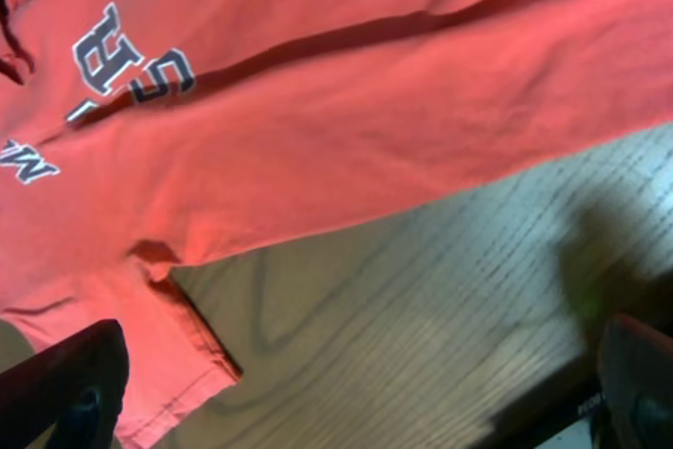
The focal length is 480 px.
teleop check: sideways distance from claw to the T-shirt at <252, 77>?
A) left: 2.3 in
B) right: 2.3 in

A) left: 2.3 in

